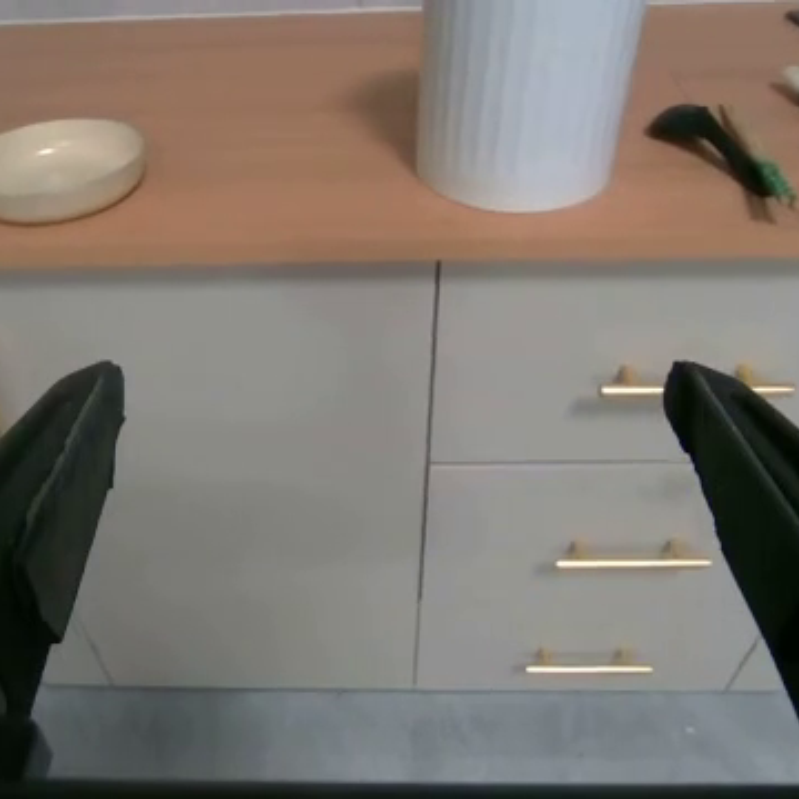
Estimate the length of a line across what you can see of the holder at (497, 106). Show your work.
Actual span ~ 14.1 cm
Endpoints: (418, 106), (624, 106)
Span in the image = 624 - 418 = 206 px
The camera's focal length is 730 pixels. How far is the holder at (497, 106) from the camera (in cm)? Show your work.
Distance = focal length * actual span / span in the image = 730 * 14.1 / 206 = 50.0 cm
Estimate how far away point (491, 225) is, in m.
0.506
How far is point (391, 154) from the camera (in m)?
0.569
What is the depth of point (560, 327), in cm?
56.7
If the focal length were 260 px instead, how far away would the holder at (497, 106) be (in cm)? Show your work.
Distance = focal length * actual span / span in the image = 260 * 14.1 / 206 = 17.8 cm
